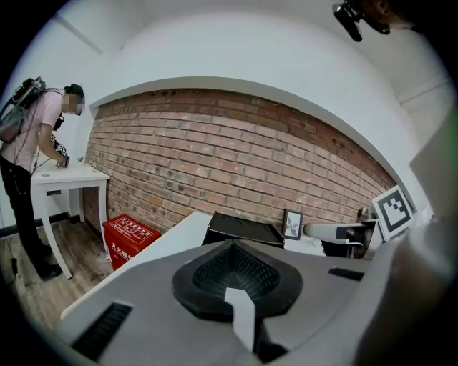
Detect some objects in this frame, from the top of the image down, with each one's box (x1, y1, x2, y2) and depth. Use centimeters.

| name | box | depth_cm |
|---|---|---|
| framed picture | [282, 209, 303, 240] | 49.2 |
| white table | [61, 212, 325, 318] | 35.5 |
| black plastic box | [202, 212, 284, 248] | 31.9 |

